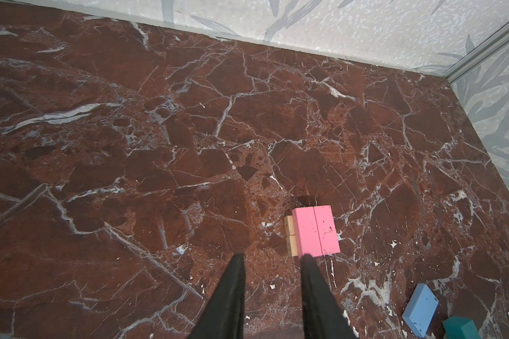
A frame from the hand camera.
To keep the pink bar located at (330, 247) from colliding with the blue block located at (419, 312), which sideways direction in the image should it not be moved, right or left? Right.
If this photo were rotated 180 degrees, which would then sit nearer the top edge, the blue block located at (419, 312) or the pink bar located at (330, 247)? The blue block.
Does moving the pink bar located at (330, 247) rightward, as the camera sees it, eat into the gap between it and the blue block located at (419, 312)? Yes.
